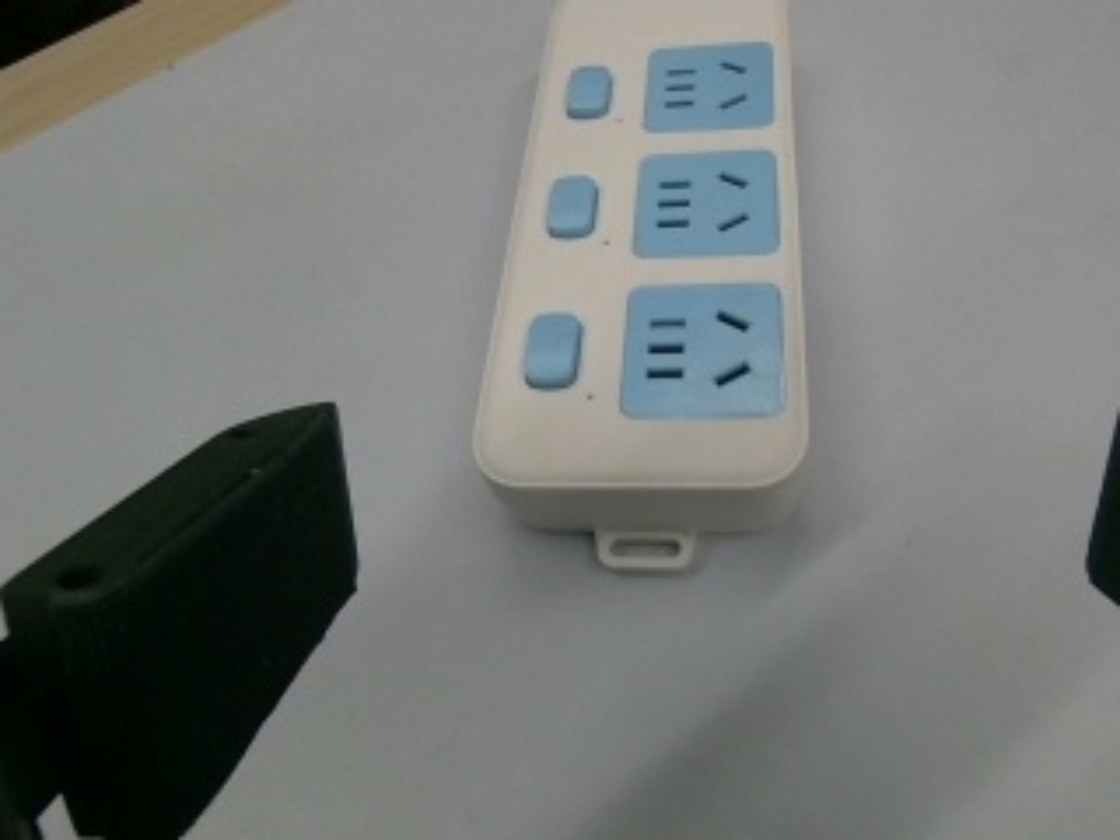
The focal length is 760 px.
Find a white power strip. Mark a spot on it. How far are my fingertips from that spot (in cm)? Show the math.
Where the fingertips would meet: at (733, 434), depth ~ 11.2 cm
White power strip: at (642, 449), depth ~ 15.5 cm
Forward = object depth - fingertip depth = 15.5 - 11.2 = 4.3 cm
Right of the fingertips ~ -1.5 cm
Down from the fingertips ~ 0.4 cm
Total distance = sqrt(forward**2 + right**2 + down**2) = sqrt(4.3**2 + (-1.5)**2 + 0.4**2) = 4.6 cm
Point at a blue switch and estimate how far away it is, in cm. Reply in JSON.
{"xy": [551, 351], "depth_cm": 16.6}
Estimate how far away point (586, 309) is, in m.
0.173
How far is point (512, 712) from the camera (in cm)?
16.1
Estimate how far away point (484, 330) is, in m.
0.210
